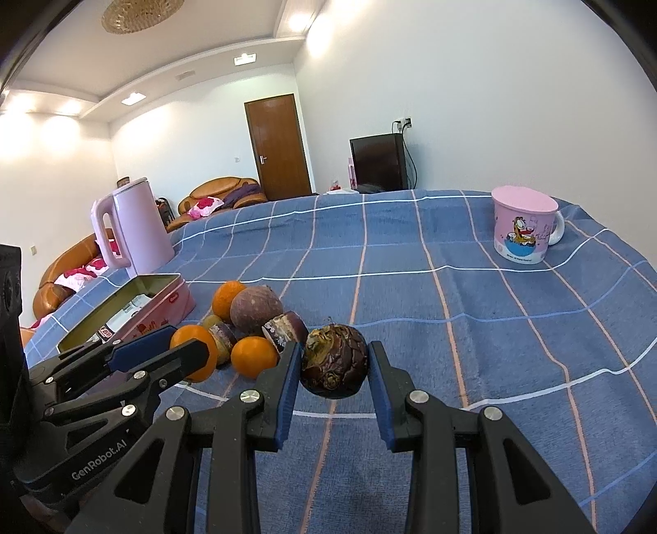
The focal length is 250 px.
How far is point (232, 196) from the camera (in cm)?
326.3
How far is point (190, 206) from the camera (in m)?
3.303
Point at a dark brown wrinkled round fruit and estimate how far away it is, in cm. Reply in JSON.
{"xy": [334, 362], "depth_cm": 10.4}
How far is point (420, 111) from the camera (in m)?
1.230
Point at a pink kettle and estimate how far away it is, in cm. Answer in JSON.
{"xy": [135, 221], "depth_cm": 41.3}
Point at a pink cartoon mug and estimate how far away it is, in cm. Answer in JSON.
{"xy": [525, 214], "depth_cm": 23.0}
